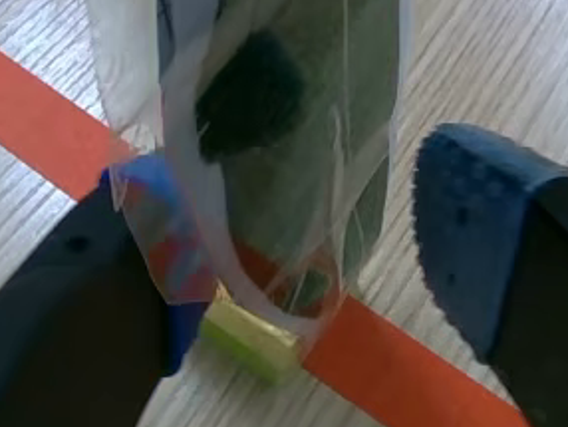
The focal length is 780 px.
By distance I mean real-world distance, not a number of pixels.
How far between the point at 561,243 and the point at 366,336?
0.080 m

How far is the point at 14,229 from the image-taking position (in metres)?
0.183

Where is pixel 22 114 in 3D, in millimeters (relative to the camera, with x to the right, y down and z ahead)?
(-66, -25, 195)

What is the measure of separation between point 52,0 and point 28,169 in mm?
52

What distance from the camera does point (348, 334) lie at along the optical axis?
179 millimetres

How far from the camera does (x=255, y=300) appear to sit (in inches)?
4.53

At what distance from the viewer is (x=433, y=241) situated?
142 millimetres

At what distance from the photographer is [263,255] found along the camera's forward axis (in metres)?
0.111

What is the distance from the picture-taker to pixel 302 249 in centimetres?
11.9

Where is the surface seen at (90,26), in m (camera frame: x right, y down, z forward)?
(-0.053, -0.051, 0.207)

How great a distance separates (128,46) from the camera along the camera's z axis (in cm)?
20.3

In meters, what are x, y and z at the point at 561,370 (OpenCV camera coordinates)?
(0.038, 0.021, 0.109)

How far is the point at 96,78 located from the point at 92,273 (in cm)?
11.2

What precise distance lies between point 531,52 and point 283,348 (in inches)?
4.30

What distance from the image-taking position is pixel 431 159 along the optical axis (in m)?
0.135

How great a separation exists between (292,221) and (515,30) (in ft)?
0.435

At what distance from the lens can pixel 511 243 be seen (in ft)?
0.381
